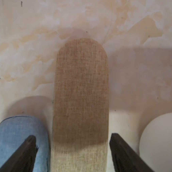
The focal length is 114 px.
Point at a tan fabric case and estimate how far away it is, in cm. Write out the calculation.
Position in the image: (81, 85)
Endpoints: (52, 110), (108, 111)
Size in pixels = √((108 − 52)² + (111 − 110)²) = 56 px
Physical size ≈ 5.9 cm
Depth = focal length × physical size / size in pixels = 114 × 5.9 / 56 = 12.0 cm
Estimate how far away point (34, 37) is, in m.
0.15
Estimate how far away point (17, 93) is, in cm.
14.6
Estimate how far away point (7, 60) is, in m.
0.15
